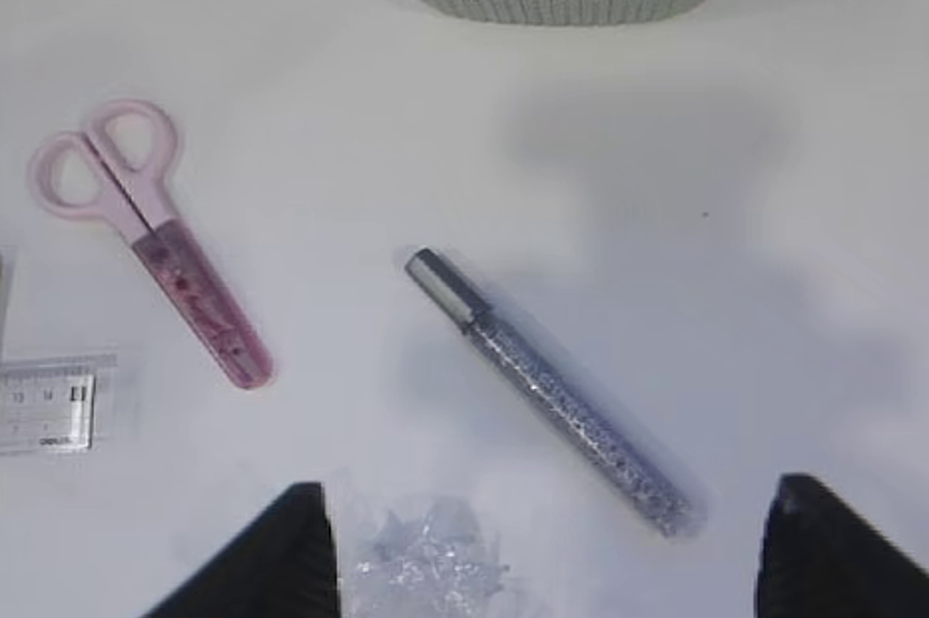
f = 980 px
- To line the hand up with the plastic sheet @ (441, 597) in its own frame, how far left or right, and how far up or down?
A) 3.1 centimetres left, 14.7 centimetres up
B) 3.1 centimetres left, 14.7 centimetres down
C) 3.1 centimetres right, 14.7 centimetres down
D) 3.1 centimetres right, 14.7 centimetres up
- B) 3.1 centimetres left, 14.7 centimetres down
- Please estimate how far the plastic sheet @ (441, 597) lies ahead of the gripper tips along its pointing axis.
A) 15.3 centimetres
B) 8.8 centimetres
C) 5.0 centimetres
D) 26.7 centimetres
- A) 15.3 centimetres
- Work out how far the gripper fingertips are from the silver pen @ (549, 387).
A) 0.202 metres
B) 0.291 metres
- A) 0.202 metres
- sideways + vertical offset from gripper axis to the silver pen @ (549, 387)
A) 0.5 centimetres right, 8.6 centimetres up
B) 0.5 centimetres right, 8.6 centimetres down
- B) 0.5 centimetres right, 8.6 centimetres down
